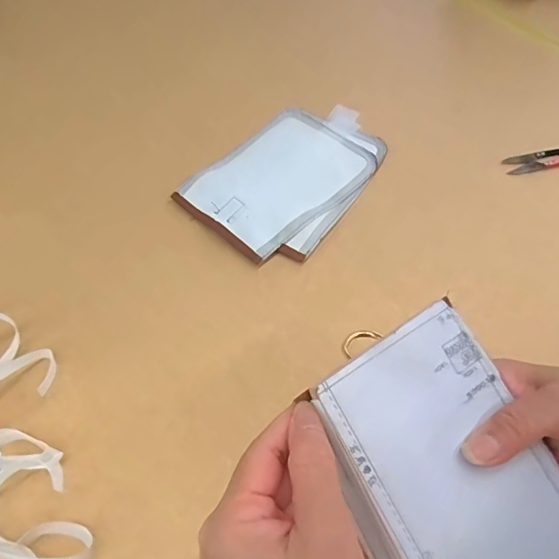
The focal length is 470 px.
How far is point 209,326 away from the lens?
40.8 centimetres

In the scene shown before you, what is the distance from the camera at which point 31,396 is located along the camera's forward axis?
14.41 inches

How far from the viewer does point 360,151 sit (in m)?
0.503

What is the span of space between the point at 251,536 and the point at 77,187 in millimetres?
404

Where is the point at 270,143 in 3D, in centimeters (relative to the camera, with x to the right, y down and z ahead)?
(-0.9, -14.5, 50.1)

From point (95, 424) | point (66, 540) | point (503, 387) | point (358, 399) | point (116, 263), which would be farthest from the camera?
point (116, 263)

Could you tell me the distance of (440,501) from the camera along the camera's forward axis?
0.247 m

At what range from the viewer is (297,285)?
41.6cm

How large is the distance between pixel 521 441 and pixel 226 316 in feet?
0.797

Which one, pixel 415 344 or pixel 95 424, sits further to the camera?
pixel 95 424

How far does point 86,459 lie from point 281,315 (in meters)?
0.184

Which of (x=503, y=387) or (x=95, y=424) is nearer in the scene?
(x=503, y=387)

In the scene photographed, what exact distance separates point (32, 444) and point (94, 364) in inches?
2.78

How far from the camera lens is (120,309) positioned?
1.357ft

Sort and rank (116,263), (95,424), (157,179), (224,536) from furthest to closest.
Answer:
(157,179), (116,263), (95,424), (224,536)

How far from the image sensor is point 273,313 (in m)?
0.407

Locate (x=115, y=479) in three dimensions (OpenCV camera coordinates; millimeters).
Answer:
(-115, 141, 333)

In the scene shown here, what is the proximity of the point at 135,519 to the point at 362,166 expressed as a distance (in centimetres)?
37.9

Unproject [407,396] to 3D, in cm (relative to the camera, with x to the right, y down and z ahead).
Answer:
(6.9, 6.4, 25.6)

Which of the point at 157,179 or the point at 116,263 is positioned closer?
the point at 116,263

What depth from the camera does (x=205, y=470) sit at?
333 mm

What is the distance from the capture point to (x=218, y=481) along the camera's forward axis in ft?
1.077

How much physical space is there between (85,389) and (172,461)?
9.3cm
